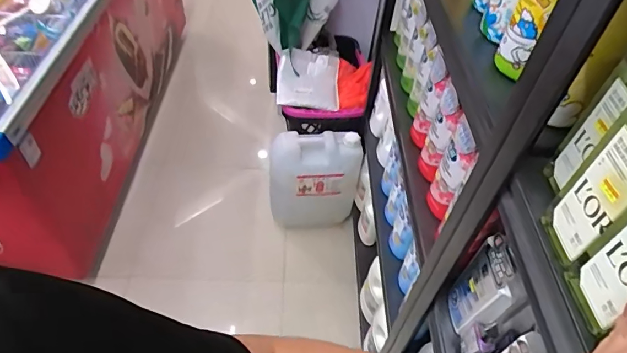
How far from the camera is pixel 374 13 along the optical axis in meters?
2.054

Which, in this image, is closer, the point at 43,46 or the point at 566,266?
the point at 566,266

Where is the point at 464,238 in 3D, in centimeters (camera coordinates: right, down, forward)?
(23.5, 9.7, 67.9)

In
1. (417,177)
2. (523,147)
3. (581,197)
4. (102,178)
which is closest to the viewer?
(581,197)

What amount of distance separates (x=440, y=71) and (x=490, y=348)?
542 mm

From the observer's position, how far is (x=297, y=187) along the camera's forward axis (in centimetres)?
174.3

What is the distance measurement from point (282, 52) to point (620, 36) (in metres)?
1.610

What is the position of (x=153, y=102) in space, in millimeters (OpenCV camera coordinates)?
(-894, -415, 2443)

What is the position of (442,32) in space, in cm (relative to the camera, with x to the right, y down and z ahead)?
(28.7, -32.0, 97.2)

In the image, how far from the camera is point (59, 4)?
6.614 ft

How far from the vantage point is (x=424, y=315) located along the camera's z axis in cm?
82.7

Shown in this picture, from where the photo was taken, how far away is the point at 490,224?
71.8 cm

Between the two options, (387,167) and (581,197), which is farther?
(387,167)

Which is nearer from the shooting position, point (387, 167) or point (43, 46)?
point (387, 167)

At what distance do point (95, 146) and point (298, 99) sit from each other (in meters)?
0.836

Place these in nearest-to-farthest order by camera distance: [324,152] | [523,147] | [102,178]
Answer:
1. [523,147]
2. [324,152]
3. [102,178]

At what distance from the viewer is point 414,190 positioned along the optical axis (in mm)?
1123

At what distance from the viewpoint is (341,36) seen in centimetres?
217.3

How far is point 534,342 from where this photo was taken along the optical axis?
56.8cm

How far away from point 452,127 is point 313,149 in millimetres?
882

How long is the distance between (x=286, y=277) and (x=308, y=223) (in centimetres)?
25.8

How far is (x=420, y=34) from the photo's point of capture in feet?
3.619

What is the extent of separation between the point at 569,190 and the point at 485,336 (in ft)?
1.022
